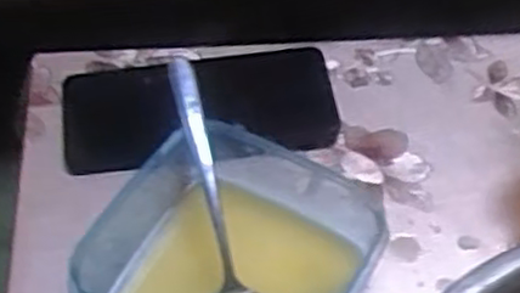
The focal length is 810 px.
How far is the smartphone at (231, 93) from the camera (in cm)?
50.8
